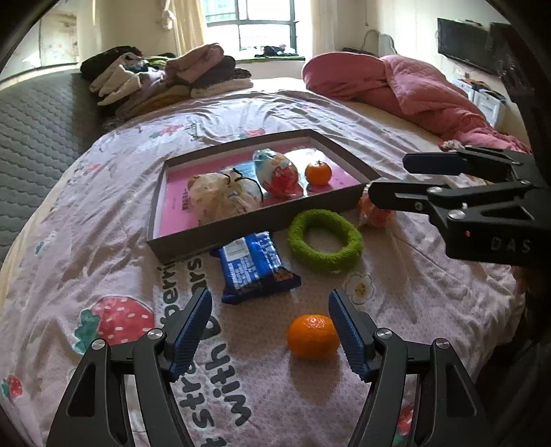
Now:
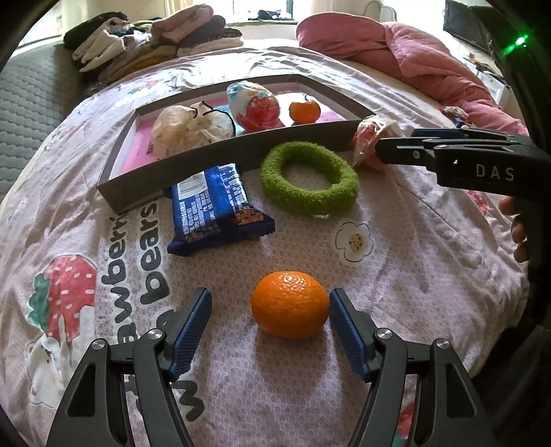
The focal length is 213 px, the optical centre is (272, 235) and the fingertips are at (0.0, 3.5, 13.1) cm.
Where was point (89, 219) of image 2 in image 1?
[132, 265]
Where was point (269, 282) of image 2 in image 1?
[299, 322]
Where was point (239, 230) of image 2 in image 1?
[275, 285]
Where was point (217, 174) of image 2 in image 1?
[256, 242]
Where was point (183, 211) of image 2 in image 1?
[231, 271]
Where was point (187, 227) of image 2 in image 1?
[237, 284]
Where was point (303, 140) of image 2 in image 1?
[319, 208]
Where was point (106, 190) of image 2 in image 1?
[155, 245]
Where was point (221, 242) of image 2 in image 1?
[261, 294]
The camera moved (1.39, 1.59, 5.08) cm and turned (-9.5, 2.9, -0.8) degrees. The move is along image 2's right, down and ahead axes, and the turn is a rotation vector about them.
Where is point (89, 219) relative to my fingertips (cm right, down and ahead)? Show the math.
In image 1: (132, 265)
Lens distortion: too large to triangulate
Depth: about 16.4 cm
Right of the camera: about -19.5 cm
Down from the camera: about -1.7 cm
Offset = (right, down, depth) - fingertips = (-19.5, -1.7, 16.4) - (0.0, 3.5, 13.1) = (-19.5, -5.2, 3.3) cm
Between the fingers? no
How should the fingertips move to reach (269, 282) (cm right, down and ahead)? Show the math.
In image 1: (299, 322)
Lens distortion: too large to triangulate
Depth: about 10.7 cm
Right of the camera = (x - centre x) * depth / focal length = (269 - 272) * 10.7 / 213 = -0.2 cm
Down from the camera = (y - centre y) * depth / focal length = (282 - 235) * 10.7 / 213 = 2.4 cm
Offset = (right, down, depth) - fingertips = (-0.2, 2.4, 10.7) - (0.0, 3.5, 13.1) = (-0.2, -1.1, -2.4) cm
Between the fingers? maybe
